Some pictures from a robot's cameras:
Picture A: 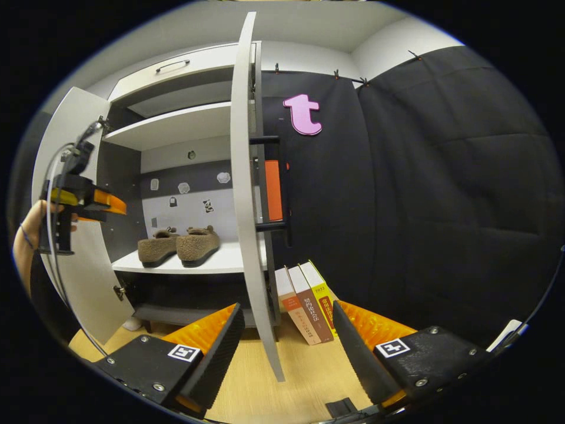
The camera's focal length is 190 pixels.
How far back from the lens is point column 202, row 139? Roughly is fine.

From the viewpoint of this photo, point column 202, row 139 is 26 inches away.

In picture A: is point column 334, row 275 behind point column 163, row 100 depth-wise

yep

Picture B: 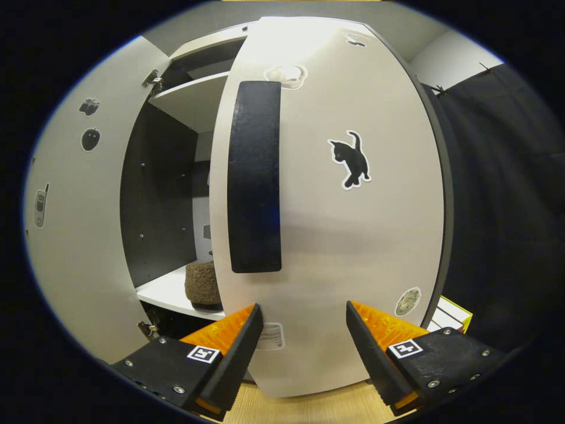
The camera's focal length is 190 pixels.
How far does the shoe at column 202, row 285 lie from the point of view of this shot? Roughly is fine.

In this image, the depth of the shoe at column 202, row 285 is roughly 9 inches.

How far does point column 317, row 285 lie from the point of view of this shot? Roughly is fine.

In camera coordinates, point column 317, row 285 has a depth of 6 inches.

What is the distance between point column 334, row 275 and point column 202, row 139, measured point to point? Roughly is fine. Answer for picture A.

The distance from point column 334, row 275 to point column 202, row 139 is 38 inches.

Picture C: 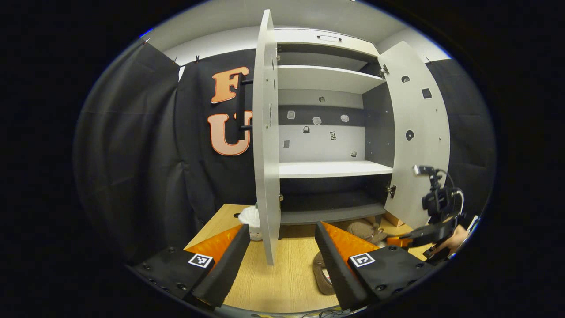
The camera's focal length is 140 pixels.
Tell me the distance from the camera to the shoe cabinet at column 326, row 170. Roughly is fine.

The camera's distance to the shoe cabinet at column 326, row 170 comes out to 21 inches.

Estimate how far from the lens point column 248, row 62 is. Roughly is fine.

The distance between the lens and point column 248, row 62 is 35 inches.

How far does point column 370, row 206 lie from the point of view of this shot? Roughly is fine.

In this image, the depth of point column 370, row 206 is roughly 21 inches.

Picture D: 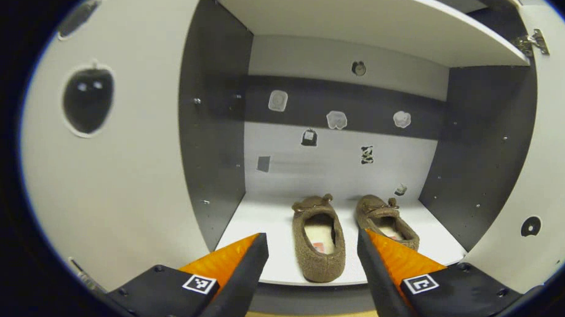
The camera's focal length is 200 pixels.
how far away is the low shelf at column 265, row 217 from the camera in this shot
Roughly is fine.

The z-distance from the camera to the low shelf at column 265, row 217 is 18 inches.

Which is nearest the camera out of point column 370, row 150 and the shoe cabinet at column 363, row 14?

Of point column 370, row 150 and the shoe cabinet at column 363, row 14, the shallower in depth is the shoe cabinet at column 363, row 14.

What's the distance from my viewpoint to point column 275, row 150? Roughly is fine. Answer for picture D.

Measured from the camera, point column 275, row 150 is 19 inches away.

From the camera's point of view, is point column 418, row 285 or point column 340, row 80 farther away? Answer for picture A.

Comparing point column 340, row 80 with point column 418, row 285, the object at greater depth is point column 340, row 80.

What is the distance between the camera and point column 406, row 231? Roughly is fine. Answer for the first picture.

The depth of point column 406, row 231 is 30 inches.

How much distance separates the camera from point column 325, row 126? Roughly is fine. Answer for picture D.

The range from the camera to point column 325, row 126 is 17 inches.

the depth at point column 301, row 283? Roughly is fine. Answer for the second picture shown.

Measured from the camera, point column 301, row 283 is 6 inches away.

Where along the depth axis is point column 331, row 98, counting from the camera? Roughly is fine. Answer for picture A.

The depth of point column 331, row 98 is 34 inches.

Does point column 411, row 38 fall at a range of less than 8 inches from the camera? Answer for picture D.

nope

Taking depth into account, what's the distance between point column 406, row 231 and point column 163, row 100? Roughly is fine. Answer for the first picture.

Straight-line distance, point column 406, row 231 to point column 163, row 100: 49 inches.

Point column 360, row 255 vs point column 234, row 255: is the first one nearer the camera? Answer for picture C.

yep

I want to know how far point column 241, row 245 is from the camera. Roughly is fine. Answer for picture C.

Point column 241, row 245 lies at roughly 5 inches from the camera.

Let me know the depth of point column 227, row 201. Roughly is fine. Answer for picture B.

From the lens, point column 227, row 201 is about 5 inches away.

